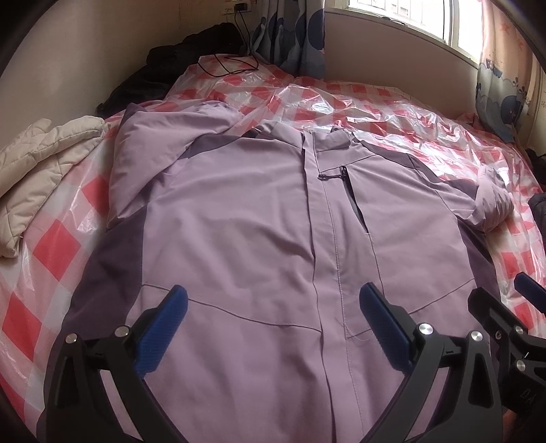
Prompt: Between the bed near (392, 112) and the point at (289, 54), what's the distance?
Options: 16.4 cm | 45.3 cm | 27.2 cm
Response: 45.3 cm

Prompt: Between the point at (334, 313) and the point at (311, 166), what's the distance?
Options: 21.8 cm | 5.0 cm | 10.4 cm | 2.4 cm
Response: 21.8 cm

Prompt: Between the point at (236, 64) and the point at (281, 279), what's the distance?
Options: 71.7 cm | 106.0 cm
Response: 71.7 cm

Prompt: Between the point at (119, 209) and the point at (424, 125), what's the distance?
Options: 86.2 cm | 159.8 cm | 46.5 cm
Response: 86.2 cm

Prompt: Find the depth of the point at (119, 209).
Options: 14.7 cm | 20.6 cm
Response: 20.6 cm

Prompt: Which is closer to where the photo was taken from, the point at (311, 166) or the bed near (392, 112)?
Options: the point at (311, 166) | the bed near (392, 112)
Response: the point at (311, 166)

